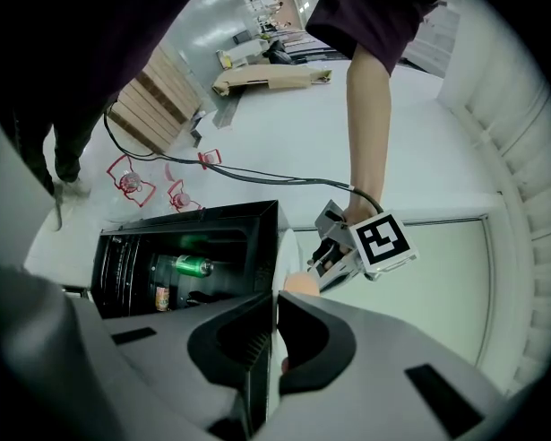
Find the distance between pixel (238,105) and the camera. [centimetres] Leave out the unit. 96.3
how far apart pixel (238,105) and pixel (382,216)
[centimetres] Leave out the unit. 138.7
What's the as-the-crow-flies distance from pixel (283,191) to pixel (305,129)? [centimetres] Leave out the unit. 48.6
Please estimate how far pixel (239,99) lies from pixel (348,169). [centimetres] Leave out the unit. 117.2
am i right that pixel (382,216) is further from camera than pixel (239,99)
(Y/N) N
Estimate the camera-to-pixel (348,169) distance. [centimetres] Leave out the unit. 67.0
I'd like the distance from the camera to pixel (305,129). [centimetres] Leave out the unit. 78.7
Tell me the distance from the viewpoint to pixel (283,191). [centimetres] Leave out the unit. 70.3
